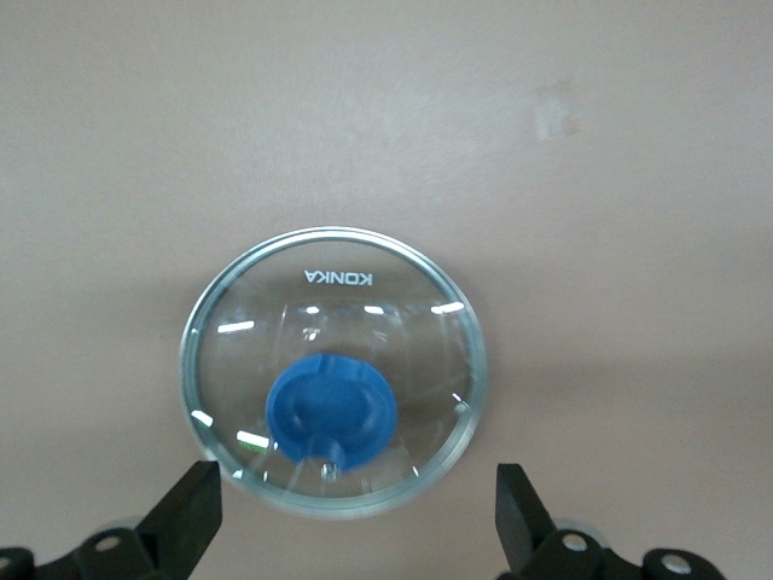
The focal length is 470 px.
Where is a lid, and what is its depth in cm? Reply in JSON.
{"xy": [333, 359], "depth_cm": 26.2}
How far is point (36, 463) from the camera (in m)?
0.277
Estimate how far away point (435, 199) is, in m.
0.262
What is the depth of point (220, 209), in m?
0.256
